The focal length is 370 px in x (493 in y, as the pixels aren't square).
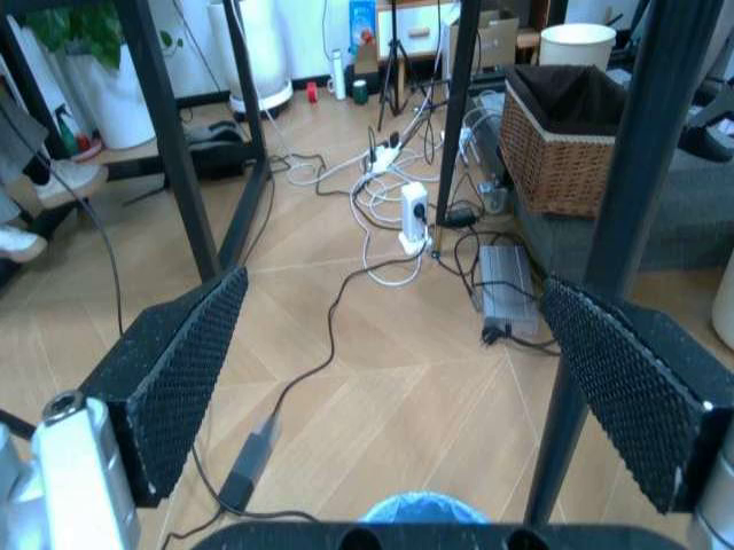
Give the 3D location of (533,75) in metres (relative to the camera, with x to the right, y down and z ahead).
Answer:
(0.578, -0.527, 1.287)

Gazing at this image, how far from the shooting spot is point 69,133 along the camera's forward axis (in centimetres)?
213.4

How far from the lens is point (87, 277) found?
4.528ft

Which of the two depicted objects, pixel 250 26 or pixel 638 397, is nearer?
pixel 638 397

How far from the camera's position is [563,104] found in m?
1.337

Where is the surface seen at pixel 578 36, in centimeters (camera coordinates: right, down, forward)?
(77.7, -66.6, 136.2)

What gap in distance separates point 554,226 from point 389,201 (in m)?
0.635

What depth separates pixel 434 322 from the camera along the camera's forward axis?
1.070 m

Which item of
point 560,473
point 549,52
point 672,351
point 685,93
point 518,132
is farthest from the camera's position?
point 549,52

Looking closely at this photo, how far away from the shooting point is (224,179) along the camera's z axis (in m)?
1.806

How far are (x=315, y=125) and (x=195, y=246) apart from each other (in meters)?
1.273

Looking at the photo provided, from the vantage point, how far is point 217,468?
2.765 ft

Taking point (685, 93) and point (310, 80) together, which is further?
point (310, 80)

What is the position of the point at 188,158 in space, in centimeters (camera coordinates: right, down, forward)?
(-46.7, -23.3, 96.6)

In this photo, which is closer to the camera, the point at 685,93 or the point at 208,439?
the point at 685,93

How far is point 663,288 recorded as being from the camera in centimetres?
106.3

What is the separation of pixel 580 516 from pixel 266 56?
2176mm

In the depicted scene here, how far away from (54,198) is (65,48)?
0.979 metres

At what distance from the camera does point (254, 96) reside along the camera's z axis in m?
1.583

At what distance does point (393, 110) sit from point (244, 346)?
1.424 meters

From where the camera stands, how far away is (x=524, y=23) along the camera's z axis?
222.9cm

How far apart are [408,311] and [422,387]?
0.722 ft

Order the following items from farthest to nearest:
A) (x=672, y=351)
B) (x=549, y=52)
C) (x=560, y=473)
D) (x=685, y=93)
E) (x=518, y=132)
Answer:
(x=549, y=52) → (x=518, y=132) → (x=560, y=473) → (x=685, y=93) → (x=672, y=351)
